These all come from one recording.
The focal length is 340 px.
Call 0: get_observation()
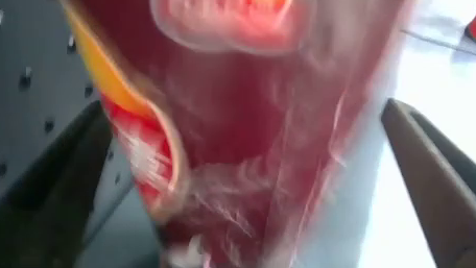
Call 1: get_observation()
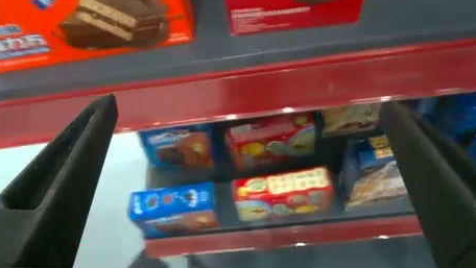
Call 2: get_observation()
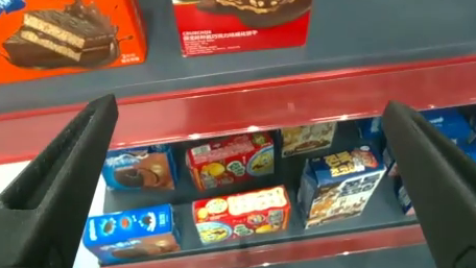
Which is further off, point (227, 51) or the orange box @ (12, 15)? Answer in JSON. {"answer": "point (227, 51)"}
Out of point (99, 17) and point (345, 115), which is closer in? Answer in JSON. {"answer": "point (99, 17)"}
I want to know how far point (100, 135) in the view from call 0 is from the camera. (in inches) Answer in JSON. {"answer_in": 4}
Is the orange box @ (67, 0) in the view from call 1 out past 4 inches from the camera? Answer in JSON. {"answer": true}
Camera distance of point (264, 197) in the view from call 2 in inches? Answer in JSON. {"answer_in": 21}
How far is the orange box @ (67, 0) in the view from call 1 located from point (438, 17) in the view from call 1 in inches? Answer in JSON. {"answer_in": 10}
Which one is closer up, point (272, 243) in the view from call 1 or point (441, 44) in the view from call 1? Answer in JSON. {"answer": "point (441, 44) in the view from call 1"}
